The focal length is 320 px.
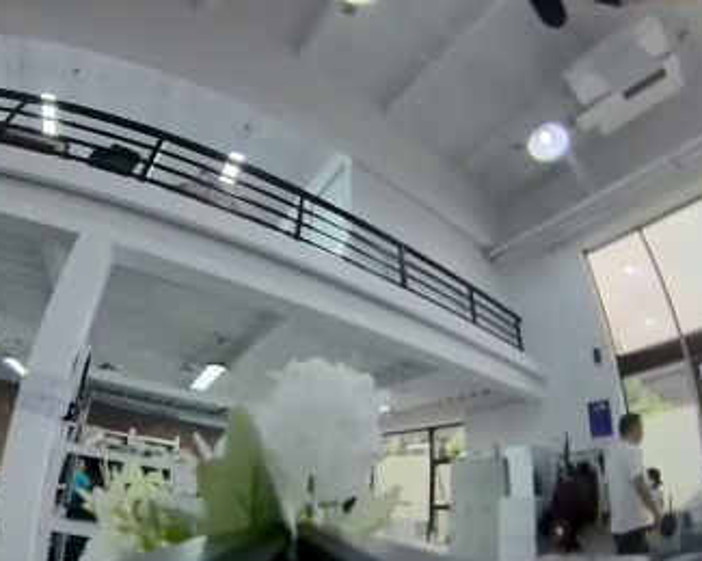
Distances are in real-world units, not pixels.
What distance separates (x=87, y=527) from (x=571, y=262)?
6343mm

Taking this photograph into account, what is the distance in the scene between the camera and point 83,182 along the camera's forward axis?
5.503ft

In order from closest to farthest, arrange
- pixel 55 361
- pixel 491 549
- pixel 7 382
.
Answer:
pixel 55 361 → pixel 491 549 → pixel 7 382

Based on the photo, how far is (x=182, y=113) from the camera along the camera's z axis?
4.92 meters

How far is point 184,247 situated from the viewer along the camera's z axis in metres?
2.00

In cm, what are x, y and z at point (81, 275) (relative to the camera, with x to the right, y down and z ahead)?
(-149.9, -11.6, 149.4)

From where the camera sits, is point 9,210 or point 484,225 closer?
point 9,210

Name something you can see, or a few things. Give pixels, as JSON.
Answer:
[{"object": "white bloom", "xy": [318, 430]}]

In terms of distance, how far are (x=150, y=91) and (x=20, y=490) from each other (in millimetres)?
5677

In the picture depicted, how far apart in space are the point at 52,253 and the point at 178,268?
95.3cm

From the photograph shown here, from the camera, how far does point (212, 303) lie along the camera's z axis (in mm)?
2825

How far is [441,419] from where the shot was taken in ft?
17.64

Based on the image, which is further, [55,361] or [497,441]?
[497,441]

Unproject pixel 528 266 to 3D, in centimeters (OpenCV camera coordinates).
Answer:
(295.2, -32.8, 543.4)

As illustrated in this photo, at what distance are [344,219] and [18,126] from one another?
311.1 centimetres

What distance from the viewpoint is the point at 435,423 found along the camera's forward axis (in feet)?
17.83

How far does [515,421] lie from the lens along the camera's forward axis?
4413 mm

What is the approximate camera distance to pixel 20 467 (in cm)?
86.3
